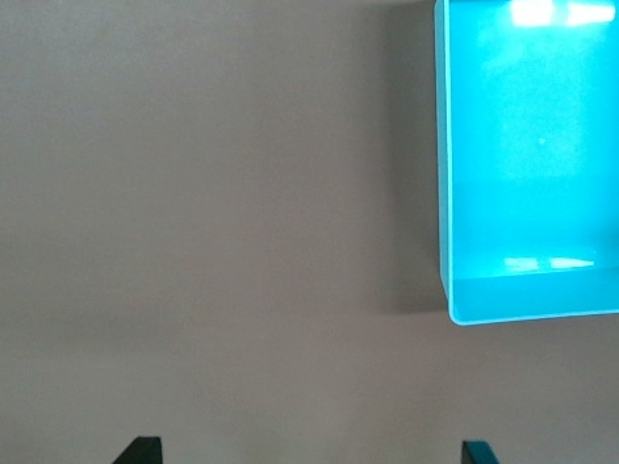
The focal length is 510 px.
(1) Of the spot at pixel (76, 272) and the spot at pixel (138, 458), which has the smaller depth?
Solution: spot at pixel (138, 458)
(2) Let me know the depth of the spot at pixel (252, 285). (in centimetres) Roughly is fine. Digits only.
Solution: 60
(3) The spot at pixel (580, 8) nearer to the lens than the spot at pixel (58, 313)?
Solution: Yes.
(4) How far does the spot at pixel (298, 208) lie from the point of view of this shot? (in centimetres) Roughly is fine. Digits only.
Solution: 57
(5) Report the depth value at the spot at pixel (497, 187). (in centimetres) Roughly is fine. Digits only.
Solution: 55
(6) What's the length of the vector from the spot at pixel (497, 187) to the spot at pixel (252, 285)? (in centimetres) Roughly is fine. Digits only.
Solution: 30
